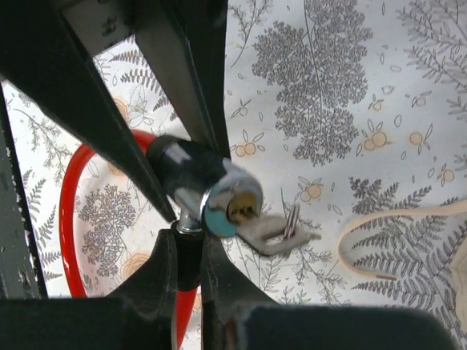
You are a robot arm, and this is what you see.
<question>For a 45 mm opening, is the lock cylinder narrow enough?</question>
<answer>yes</answer>
